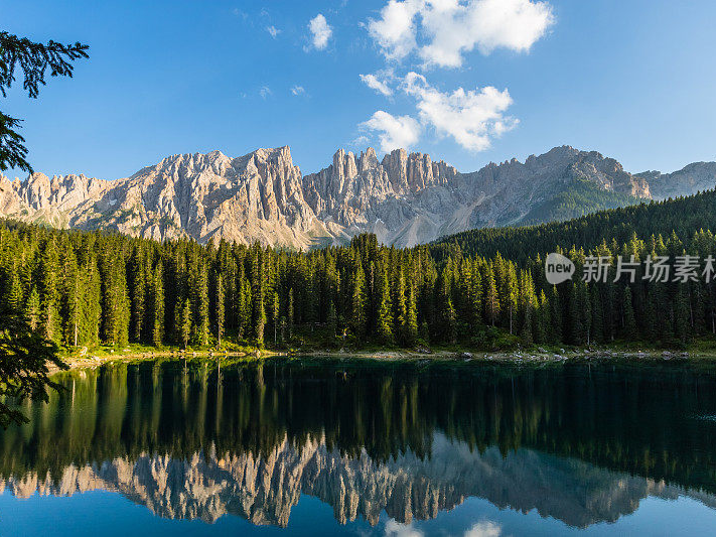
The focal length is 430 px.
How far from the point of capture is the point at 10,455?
2912 centimetres

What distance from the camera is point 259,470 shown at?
28.6 m

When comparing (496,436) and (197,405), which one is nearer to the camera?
(496,436)

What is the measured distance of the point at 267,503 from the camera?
951 inches

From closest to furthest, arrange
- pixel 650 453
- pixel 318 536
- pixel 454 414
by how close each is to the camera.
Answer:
pixel 318 536 < pixel 650 453 < pixel 454 414

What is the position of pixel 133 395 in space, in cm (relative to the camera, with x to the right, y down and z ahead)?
(-2608, 1479, 5032)

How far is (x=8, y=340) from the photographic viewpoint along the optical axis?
7862mm

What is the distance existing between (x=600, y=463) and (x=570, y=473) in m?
2.77

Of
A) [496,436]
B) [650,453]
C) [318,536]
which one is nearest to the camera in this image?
[318,536]

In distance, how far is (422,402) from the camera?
48862 mm

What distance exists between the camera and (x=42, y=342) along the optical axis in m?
8.52

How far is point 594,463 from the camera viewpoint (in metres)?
28.7

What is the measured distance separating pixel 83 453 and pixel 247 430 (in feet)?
38.9

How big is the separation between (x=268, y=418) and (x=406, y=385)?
24.2 meters

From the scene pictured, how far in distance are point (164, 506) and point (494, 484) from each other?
19372mm

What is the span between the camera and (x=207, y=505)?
23975 mm

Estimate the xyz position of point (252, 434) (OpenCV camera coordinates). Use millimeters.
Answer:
(-8795, 13883, 35907)

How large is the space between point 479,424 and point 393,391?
1709 cm

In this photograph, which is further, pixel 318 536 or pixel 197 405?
pixel 197 405

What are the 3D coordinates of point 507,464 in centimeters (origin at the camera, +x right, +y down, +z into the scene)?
(1036, 1365, 2956)

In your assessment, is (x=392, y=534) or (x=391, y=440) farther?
(x=391, y=440)

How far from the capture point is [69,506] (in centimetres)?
2307

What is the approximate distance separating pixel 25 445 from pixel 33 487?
8334 millimetres
